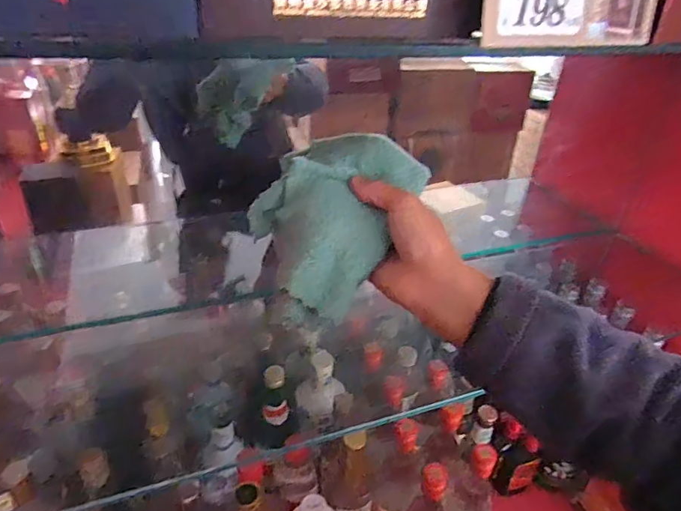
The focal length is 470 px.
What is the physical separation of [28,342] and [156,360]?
0.626 feet

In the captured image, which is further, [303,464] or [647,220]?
[647,220]

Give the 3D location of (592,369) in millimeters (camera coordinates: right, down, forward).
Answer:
(159, 71, 294)

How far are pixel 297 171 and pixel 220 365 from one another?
560mm

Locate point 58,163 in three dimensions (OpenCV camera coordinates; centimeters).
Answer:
(-82.9, -27.2, 142.0)

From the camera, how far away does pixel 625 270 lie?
98.6 centimetres

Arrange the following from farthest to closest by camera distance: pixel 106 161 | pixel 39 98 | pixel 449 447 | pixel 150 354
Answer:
pixel 39 98, pixel 106 161, pixel 150 354, pixel 449 447

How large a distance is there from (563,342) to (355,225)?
16.4 cm

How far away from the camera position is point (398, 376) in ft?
2.537

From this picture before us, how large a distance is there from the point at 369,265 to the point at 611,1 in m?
0.253

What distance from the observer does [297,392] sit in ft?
2.541

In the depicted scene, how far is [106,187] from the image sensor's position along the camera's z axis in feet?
4.971

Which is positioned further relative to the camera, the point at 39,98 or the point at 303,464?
the point at 39,98

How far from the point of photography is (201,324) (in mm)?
850

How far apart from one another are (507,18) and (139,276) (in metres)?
1.216

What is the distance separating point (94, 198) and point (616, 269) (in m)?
1.467

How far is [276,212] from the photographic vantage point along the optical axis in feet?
1.244

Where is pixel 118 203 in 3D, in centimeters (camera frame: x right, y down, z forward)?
(-71.4, -16.9, 155.2)

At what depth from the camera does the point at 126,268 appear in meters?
1.283

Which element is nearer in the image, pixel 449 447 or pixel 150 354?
pixel 449 447

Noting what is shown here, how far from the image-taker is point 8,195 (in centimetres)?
169.8

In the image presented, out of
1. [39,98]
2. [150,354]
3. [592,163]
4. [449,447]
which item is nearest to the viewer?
[449,447]

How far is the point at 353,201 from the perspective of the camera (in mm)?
370
